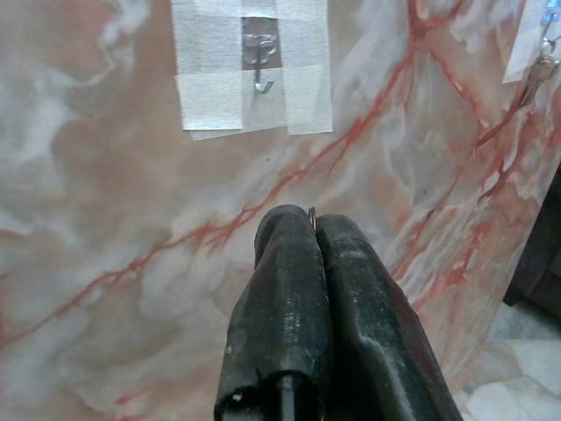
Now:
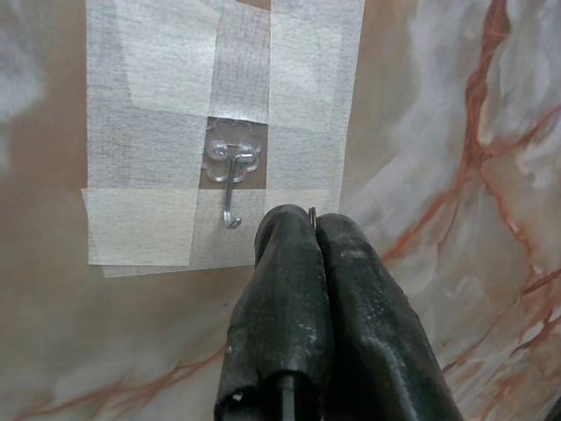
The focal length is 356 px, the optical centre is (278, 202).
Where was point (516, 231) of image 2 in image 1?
[461, 90]
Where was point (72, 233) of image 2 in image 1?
[172, 108]
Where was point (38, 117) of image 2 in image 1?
[146, 28]
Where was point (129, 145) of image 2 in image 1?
[198, 42]
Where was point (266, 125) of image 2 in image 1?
[276, 19]
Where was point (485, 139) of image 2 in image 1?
[423, 15]
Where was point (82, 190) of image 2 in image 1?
[175, 77]
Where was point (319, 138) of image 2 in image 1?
[310, 25]
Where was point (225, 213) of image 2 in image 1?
[258, 84]
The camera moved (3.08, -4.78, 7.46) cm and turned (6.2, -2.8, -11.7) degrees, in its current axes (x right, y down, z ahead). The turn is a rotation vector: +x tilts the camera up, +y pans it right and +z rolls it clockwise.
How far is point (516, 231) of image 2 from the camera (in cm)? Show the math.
Match in image 1: (461, 90)
Lens distortion: small
With the camera's turn undone = (461, 90) rotated by (-6.2, 2.8, 11.7) degrees = (494, 169)
Disparity in y = 169 - 231 = -62 px
Pixels from centre = 169 - 202 = -33 px
Depth = (focal length × move down - pixels from centre × move ahead) / disparity = (356 × (-4.78) - (-33) × 7.46) / (-62) = (-1701.68 - (-246.18)) / (-62) = -1455.5 / (-62) = 23.5 cm
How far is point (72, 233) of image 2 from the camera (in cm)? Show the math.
Match in image 1: (172, 108)
Lens distortion: small
With the camera's turn undone = (172, 108) rotated by (-6.2, 2.8, 11.7) degrees = (209, 132)
Disparity in x = 209 - 72 = 137 px
Pixels from centre = 209 - 278 = -69 px
Depth = (focal length × move right - pixels from centre × move ahead) / disparity = (356 × 3.08 - (-69) × 7.46) / 137 = (1096.48 - (-514.74)) / 137 = 1611.22 / 137 = 11.8 cm
